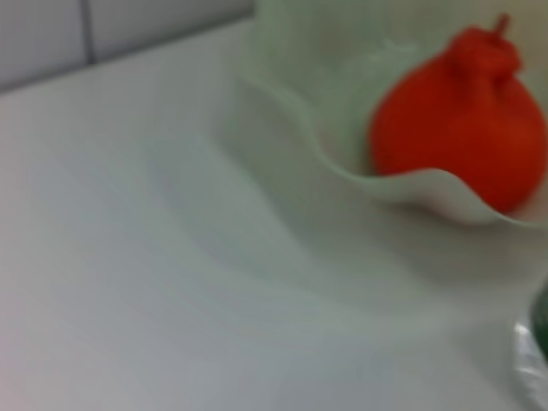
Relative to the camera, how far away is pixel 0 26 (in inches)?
14.90

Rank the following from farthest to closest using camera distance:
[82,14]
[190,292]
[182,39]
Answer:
[182,39] > [82,14] > [190,292]

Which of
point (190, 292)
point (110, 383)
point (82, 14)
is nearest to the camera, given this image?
point (110, 383)

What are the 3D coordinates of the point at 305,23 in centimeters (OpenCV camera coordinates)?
(1.8, -10.3, 41.1)

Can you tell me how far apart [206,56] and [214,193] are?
11.1 cm

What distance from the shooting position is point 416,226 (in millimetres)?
354

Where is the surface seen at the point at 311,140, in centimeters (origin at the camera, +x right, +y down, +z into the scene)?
(1.8, -3.1, 35.0)

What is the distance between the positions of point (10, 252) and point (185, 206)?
0.084 metres

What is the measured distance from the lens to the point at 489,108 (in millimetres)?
331

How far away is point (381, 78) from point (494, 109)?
0.105 meters

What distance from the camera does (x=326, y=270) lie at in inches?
13.09

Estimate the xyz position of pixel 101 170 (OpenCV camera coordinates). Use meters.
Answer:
(-0.088, -0.018, 0.364)

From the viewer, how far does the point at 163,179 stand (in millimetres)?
363

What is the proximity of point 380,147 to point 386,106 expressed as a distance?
0.94 inches

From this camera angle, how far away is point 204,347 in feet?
0.990

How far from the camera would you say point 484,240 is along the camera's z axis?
0.350m

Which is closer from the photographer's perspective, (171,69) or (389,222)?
(389,222)

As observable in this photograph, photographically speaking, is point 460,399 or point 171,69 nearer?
point 460,399

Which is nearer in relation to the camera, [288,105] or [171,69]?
[288,105]

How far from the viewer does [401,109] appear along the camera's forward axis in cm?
36.0

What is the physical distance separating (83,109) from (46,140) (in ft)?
0.096

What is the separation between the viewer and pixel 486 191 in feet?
1.103

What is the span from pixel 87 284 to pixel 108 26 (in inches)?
6.67
